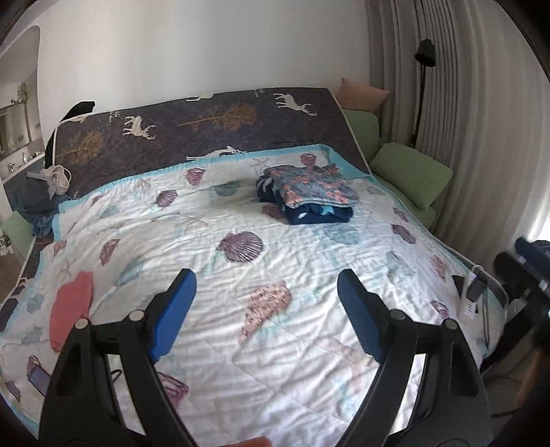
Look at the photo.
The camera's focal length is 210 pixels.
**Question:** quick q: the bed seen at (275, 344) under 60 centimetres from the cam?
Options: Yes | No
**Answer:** Yes

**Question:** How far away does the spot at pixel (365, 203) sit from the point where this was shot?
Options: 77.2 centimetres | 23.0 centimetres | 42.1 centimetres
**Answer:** 77.2 centimetres

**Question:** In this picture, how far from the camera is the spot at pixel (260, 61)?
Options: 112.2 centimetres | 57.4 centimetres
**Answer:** 112.2 centimetres

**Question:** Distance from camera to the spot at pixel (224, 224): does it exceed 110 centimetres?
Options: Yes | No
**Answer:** No

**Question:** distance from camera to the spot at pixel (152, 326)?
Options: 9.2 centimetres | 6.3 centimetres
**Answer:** 6.3 centimetres

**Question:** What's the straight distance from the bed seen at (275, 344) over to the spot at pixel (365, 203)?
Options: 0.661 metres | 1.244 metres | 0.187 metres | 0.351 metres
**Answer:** 0.661 metres

